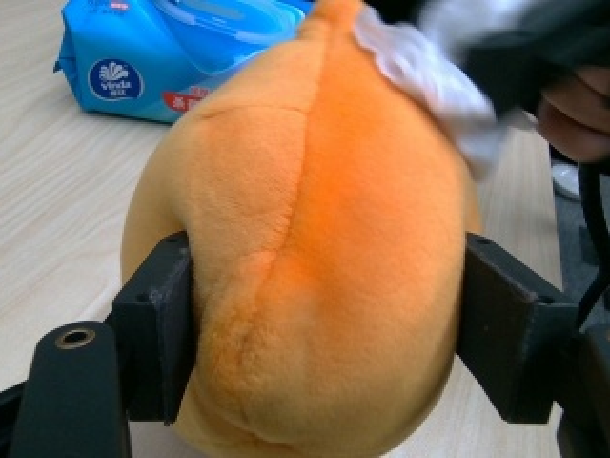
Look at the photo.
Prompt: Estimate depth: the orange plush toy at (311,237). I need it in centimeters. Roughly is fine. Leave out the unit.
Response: 8

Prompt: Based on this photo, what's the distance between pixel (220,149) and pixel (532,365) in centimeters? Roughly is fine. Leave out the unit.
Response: 7

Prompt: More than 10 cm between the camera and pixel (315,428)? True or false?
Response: false

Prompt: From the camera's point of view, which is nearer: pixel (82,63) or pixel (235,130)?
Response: pixel (235,130)

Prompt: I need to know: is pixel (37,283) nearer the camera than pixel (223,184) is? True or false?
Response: false

